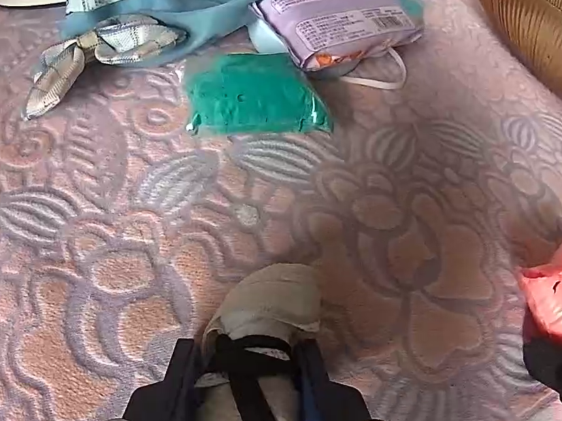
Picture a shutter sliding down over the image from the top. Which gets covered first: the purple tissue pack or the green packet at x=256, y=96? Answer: the purple tissue pack
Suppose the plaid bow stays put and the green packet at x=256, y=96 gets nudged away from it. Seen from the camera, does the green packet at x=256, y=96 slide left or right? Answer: right
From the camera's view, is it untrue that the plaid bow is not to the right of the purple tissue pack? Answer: no
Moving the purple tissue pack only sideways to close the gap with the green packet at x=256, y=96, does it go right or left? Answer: left
